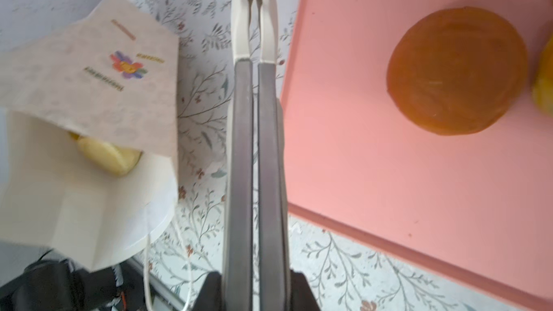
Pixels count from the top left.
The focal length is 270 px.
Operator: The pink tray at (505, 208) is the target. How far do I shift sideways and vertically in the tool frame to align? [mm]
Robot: right 195; down 57
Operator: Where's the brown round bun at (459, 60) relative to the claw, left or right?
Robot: right
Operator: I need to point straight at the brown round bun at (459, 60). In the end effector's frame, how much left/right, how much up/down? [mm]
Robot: right 149; up 42
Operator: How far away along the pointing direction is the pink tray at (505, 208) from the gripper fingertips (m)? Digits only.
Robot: 0.101
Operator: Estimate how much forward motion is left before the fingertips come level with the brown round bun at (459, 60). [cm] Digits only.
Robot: 13.6
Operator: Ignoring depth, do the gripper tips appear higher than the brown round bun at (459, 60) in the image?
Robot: no
